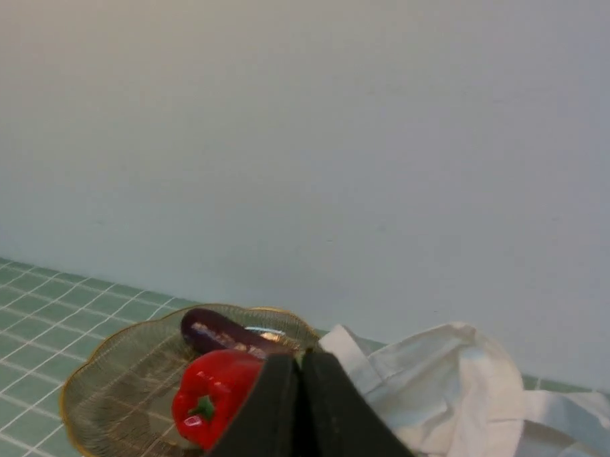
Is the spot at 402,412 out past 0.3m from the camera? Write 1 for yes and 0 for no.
1
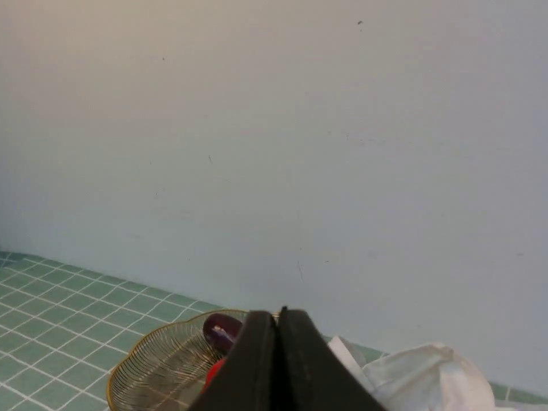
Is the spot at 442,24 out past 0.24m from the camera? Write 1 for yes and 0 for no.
1
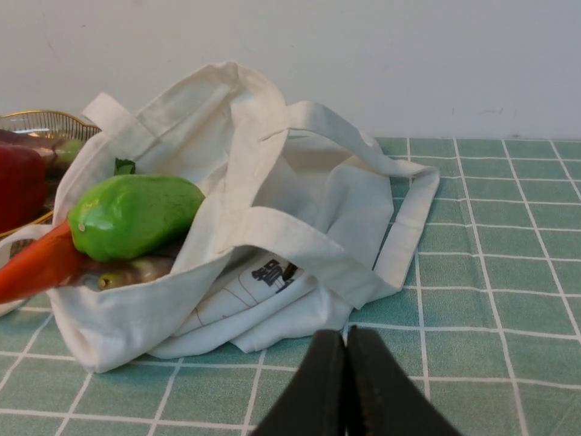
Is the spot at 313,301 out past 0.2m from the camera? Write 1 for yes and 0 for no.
1
